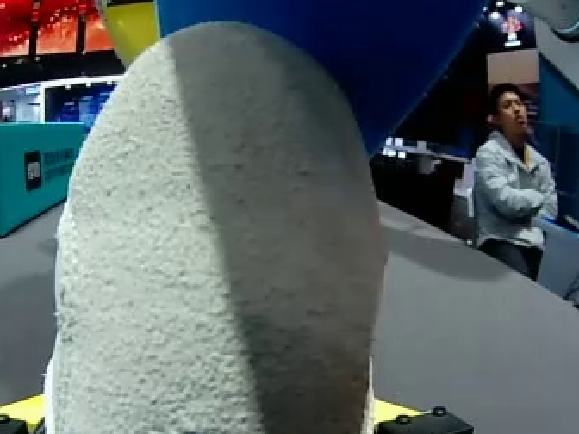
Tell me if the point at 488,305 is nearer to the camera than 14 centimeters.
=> no
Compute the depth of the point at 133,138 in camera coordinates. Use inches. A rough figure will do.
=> 2 inches
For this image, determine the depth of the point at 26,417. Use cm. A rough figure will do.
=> 7 centimeters
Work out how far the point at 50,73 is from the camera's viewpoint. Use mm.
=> 4018 millimeters
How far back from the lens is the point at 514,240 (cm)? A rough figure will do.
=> 144 centimeters
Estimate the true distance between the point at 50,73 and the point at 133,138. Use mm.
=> 5487 millimeters
